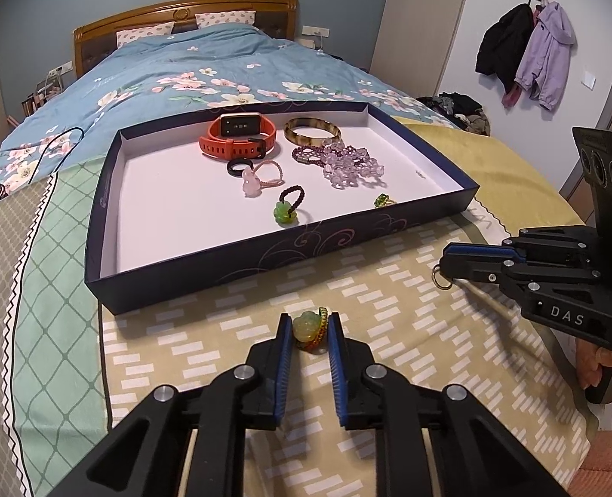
[request] distance camera point x=169, y=295
[reply] ~12 cm
[request] distance camera point x=206, y=129
[reply] ~24 cm
[request] distance camera point x=466, y=151
[reply] ~34 cm
[request] distance camera point x=413, y=139
[reply] ~26 cm
[request] distance camera point x=427, y=47
[reply] ~148 cm
